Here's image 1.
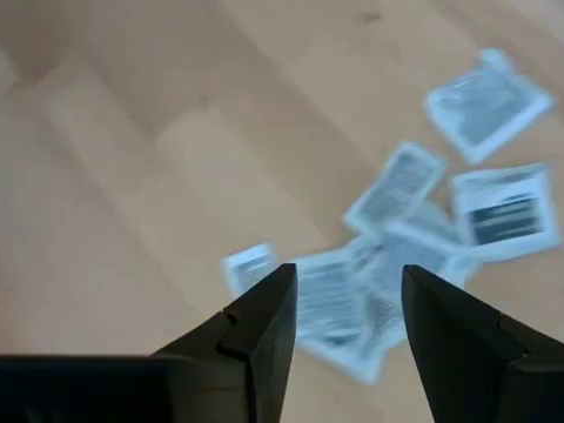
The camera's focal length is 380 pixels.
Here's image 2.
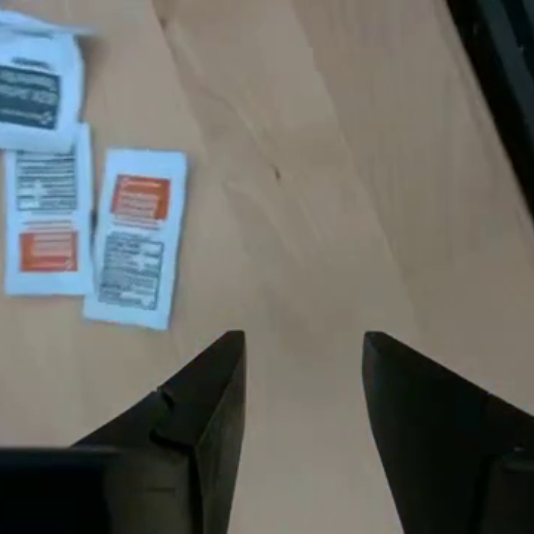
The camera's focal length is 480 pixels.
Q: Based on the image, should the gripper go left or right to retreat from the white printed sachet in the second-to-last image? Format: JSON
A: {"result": "left"}
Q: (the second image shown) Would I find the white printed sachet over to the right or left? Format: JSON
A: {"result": "left"}
